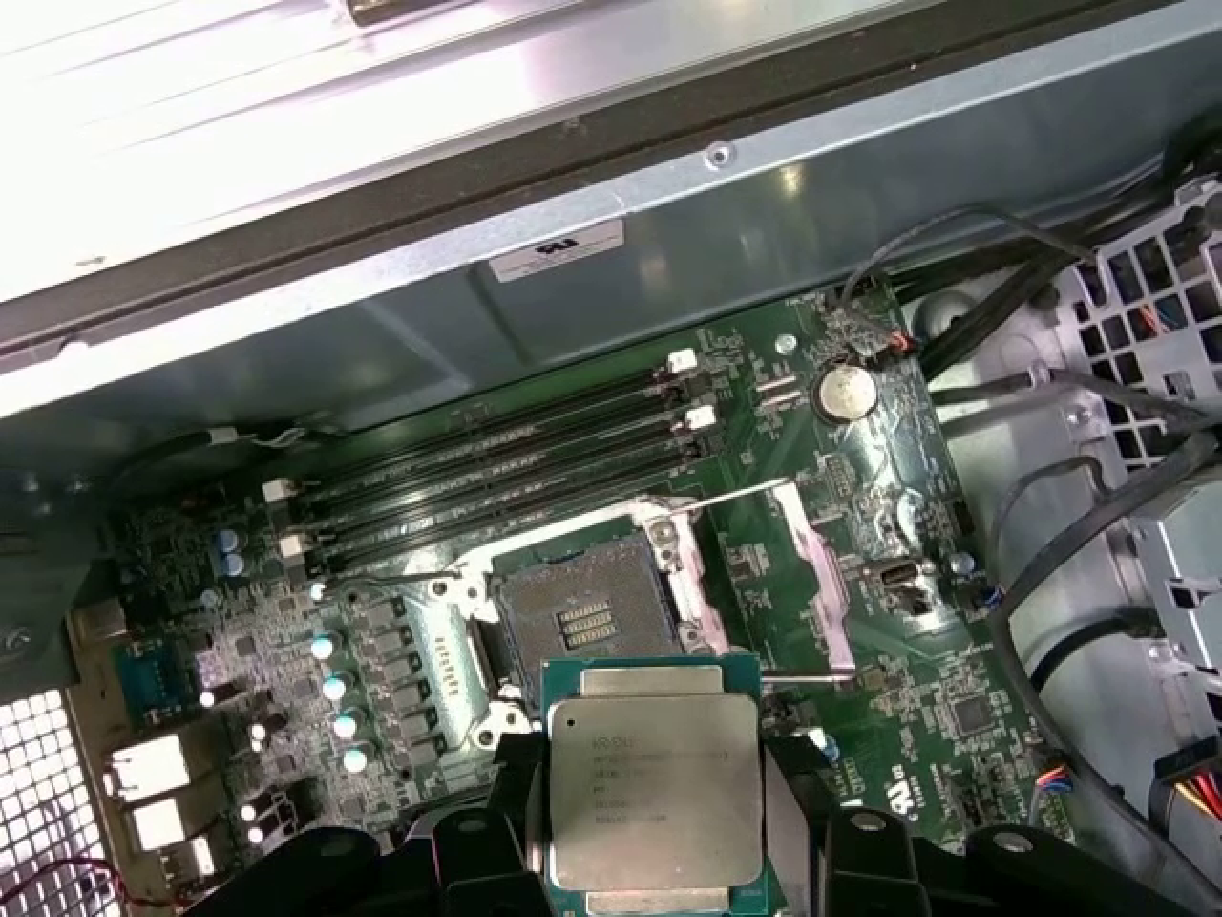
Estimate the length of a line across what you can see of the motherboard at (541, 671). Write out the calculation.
Physical size ≈ 28.6 cm
Opposite edges: (216, 770), (975, 541)
Size in pixels = √((975 - 216)² + (770 - 541)²) = 793 px
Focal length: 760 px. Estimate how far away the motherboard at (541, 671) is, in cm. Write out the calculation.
Depth = focal length · physical size / size in pixels = 760 · 28.6 / 793 = 27.4 cm
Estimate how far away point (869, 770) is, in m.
0.27
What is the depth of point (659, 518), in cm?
27.0
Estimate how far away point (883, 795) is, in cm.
26.6
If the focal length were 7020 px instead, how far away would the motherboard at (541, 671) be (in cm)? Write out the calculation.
Depth = focal length · physical size / size in pixels = 7020 · 28.6 / 793 = 253.2 cm
